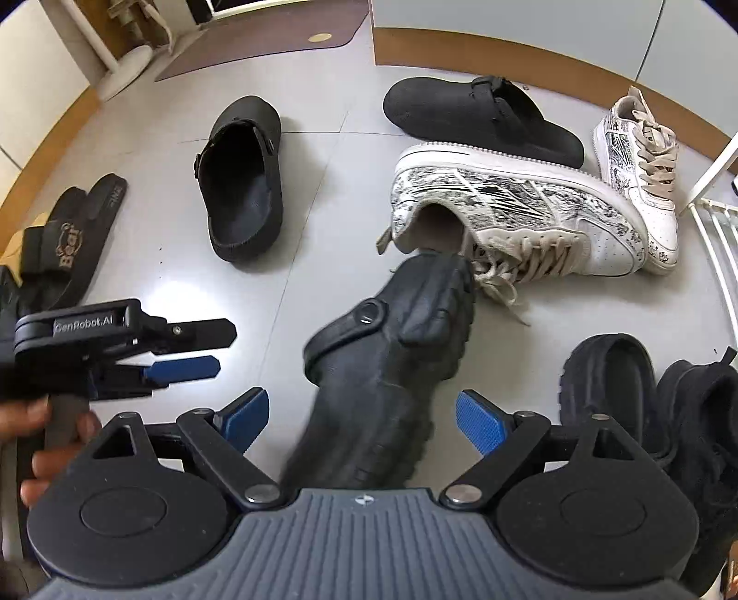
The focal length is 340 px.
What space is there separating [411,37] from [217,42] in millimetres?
662

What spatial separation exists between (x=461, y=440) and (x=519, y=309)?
0.482ft

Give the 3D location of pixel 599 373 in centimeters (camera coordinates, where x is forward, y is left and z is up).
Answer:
(25.0, -20.2, -5.0)

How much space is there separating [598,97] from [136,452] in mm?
747

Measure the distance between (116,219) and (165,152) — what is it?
0.16 meters

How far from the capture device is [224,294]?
1.278 ft

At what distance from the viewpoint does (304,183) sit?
0.43 metres

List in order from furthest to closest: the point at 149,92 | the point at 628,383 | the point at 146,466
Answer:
the point at 149,92 > the point at 628,383 > the point at 146,466

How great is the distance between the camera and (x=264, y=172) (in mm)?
396

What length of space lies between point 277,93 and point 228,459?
2.149 feet

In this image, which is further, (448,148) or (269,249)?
(269,249)

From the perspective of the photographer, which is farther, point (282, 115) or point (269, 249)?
point (282, 115)

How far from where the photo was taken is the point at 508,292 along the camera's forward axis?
30.6cm

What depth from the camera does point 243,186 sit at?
0.40 metres

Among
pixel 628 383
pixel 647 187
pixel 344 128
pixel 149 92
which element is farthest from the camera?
pixel 149 92

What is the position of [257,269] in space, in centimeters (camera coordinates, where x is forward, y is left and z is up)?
(39.5, 13.4, 5.7)

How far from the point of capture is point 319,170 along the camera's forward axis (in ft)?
1.44

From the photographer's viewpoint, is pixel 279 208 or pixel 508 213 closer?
pixel 508 213

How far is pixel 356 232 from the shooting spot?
1.308ft

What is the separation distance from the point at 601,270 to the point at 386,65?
0.53m

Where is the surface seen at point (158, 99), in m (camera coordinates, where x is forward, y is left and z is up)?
(0.618, 0.529, 0.548)

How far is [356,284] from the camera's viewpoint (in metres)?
0.38

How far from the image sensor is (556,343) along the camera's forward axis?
0.32 m
